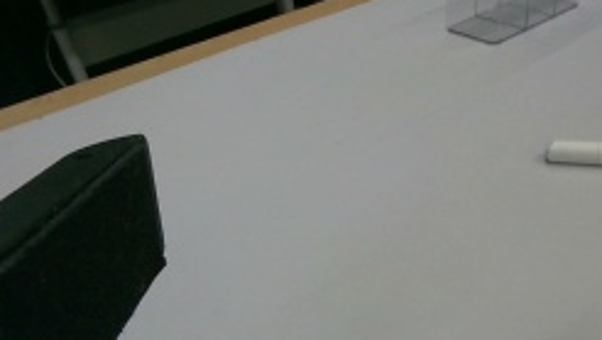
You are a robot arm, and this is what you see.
1. Is the distance from the camera to the point at (422, 270) smaller than the distance from the camera to the point at (395, 72)?
Options: Yes | No
Yes
2. I'd like the distance from the camera to the point at (216, 155).
Options: 72.0 cm | 36.8 cm
36.8 cm
3. delta depth the point at (324, 20) vs the point at (155, 333)?
Options: 31.0 cm | 77.5 cm | 49.0 cm | 122.7 cm
31.0 cm
4. How far does the point at (471, 1) lie from the point of view of this shot?
Options: 125.9 cm | 46.2 cm | 76.3 cm
46.2 cm
5. Can you tell how far the point at (81, 101) is from the camera?
Options: 17.6 cm | 30.3 cm | 89.6 cm | 52.1 cm
52.1 cm
6. Please determine how far apart the point at (81, 101) and the point at (155, 333) are.
Options: 68.3 cm | 33.5 cm
33.5 cm
